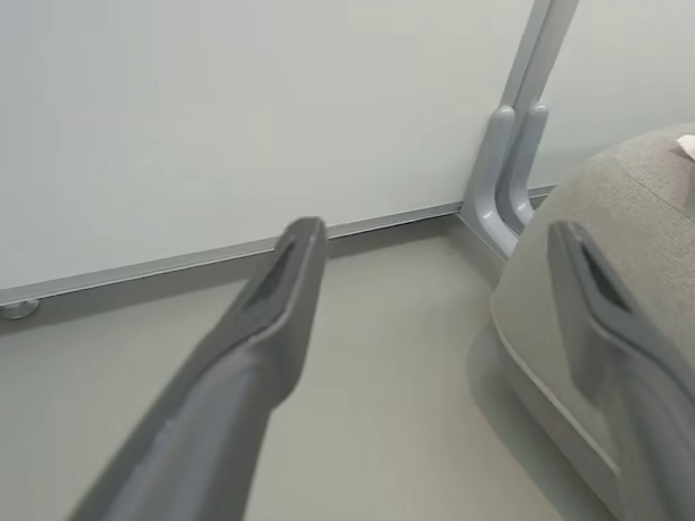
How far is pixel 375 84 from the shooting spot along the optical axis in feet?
1.941

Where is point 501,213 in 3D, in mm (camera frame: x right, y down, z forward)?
(238, -73, 825)

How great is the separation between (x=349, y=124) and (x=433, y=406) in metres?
0.329

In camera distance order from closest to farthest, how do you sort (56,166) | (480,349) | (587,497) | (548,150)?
(56,166)
(587,497)
(480,349)
(548,150)

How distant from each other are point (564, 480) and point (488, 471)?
0.276 ft

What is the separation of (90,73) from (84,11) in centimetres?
5.0

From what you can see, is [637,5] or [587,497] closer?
[587,497]

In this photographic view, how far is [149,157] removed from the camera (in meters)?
0.531

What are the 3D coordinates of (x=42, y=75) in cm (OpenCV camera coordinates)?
(-23.3, -14.3, 44.1)

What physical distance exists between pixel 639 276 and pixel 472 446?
279 millimetres

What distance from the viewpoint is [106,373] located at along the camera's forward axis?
1.963 ft

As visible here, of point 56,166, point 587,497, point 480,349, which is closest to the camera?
point 56,166

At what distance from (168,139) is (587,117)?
629mm

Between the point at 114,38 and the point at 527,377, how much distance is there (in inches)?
18.57

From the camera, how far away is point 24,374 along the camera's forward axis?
0.583m

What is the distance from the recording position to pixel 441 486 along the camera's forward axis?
21.91 inches

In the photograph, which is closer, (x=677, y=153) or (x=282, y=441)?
(x=677, y=153)

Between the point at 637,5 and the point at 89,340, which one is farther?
the point at 637,5

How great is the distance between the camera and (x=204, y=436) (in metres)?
0.071

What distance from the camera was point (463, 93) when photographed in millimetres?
662

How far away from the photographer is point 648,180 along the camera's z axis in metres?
0.424

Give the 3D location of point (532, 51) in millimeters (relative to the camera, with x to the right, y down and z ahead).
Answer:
(244, -275, 679)

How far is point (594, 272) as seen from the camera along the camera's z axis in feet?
0.278
